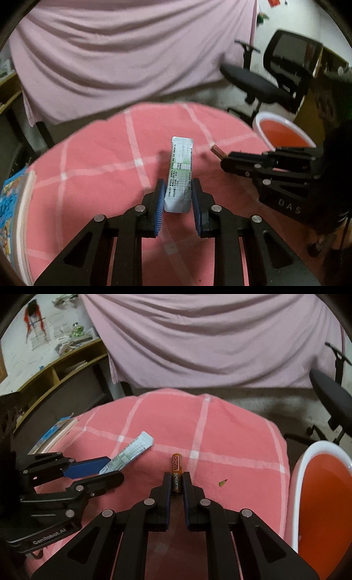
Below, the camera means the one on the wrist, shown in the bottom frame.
I'm trying to figure out if the pink cloth located at column 220, row 430 or the battery located at column 177, row 474 is closer to the camera. Which?
=> battery
Camera distance of pixel column 105, row 365 in centimeters? Round it. Just the number.
=> 96
Depth estimate for pixel column 224, row 515, please. Give it in centimeters. Round it. Just the number.
=> 7
Pixel column 146, row 340 — depth in centimeters? Round it. Just the number.
=> 66
how far the battery located at column 177, row 474 from pixel column 224, row 515
Give it in centimeters. Round it. Just the number.
=> 6
Find how much deeper pixel column 108, row 386 is than pixel column 130, row 497 in this image. Give it in centimeters. Round it. Just the number.
=> 103
Say the depth of pixel column 165, row 403. Give it in centimeters. Round it. Just the number.
=> 20
does pixel column 119, row 513 sit further than 17cm away from the lens
Write 1 for yes and 0 for no.
=> 0
